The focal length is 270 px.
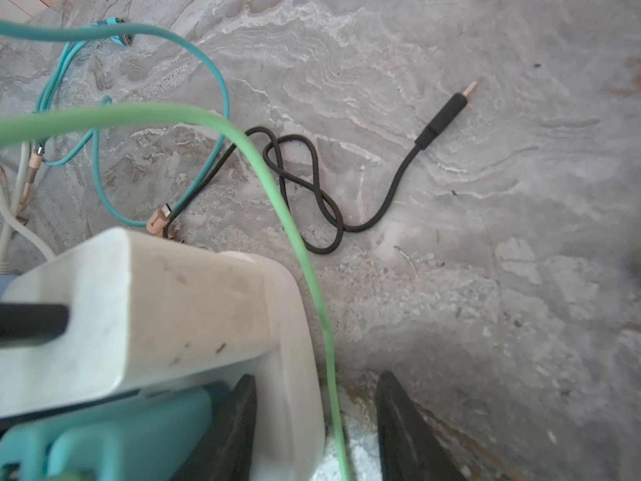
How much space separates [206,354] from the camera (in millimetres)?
66

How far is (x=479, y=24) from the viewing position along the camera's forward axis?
12.1 centimetres

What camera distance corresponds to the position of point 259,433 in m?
0.093

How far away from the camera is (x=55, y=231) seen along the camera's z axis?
22.9 cm

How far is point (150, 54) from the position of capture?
0.217 metres

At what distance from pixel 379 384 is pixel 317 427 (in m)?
0.036

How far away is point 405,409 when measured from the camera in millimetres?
76

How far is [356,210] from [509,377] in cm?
8.2

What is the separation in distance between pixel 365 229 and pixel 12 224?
0.353 m

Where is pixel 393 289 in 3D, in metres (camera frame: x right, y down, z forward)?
(0.031, 0.020, 0.117)

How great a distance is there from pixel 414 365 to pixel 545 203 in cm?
7.5

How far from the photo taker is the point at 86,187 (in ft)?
0.726

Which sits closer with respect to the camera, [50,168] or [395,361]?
[395,361]

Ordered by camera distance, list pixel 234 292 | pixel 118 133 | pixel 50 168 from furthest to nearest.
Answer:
pixel 50 168
pixel 118 133
pixel 234 292

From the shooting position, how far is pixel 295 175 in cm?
14.4

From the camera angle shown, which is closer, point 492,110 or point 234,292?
point 234,292

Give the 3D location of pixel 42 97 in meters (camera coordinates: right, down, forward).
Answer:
(-0.291, -0.140, 0.266)

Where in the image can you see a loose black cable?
[320,199]
